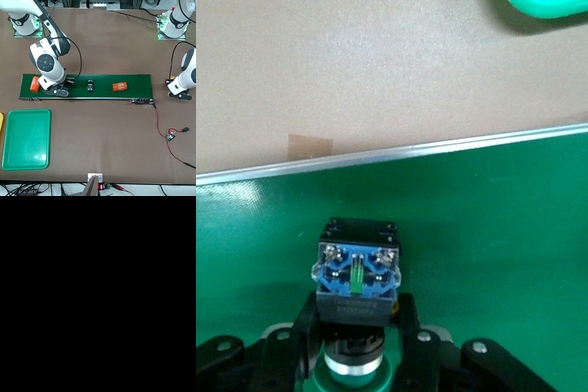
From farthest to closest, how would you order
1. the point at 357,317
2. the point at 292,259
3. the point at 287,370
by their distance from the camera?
1. the point at 292,259
2. the point at 357,317
3. the point at 287,370

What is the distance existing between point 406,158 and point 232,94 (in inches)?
5.24

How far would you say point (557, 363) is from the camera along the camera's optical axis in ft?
0.57

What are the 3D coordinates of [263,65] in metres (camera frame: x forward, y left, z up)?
(0.196, 0.081, 0.082)

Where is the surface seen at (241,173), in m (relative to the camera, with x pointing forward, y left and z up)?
(0.145, 0.070, 0.010)

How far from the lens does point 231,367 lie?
4.04 inches

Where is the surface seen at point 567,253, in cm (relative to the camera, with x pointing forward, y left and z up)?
(15.7, -8.6, -2.8)

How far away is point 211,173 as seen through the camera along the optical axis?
0.702 ft

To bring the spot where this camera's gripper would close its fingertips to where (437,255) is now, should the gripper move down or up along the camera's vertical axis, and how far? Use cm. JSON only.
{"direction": "up", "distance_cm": 3.1}

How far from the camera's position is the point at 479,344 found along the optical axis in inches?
4.29

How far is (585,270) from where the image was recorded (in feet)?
0.52

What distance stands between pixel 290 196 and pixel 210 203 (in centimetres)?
3.9

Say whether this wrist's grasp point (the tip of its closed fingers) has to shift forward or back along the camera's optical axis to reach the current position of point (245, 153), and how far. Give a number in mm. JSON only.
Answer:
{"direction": "forward", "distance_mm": 48}

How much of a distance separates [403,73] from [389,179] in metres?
0.09

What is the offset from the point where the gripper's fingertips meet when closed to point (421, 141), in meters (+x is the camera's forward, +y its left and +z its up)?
(0.048, -0.034, 0.097)

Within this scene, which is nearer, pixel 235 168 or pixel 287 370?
pixel 287 370

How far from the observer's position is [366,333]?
13.9 centimetres

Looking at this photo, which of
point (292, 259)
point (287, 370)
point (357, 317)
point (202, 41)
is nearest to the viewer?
point (287, 370)

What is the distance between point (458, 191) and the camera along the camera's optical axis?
14.8 centimetres

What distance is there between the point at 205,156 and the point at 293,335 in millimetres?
153

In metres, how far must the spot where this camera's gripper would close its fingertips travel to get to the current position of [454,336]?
0.05

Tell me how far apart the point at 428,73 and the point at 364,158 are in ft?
0.29

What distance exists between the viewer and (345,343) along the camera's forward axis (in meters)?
0.14

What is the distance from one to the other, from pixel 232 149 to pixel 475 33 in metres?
0.17

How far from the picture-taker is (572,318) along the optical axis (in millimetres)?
166

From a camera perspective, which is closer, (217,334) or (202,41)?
(217,334)

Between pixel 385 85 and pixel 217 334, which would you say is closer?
pixel 217 334
